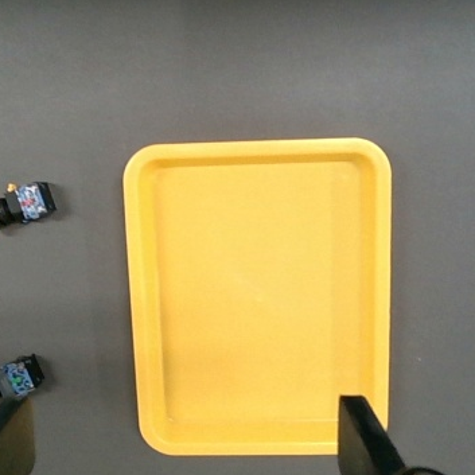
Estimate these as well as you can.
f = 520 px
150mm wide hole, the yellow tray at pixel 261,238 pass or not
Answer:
No
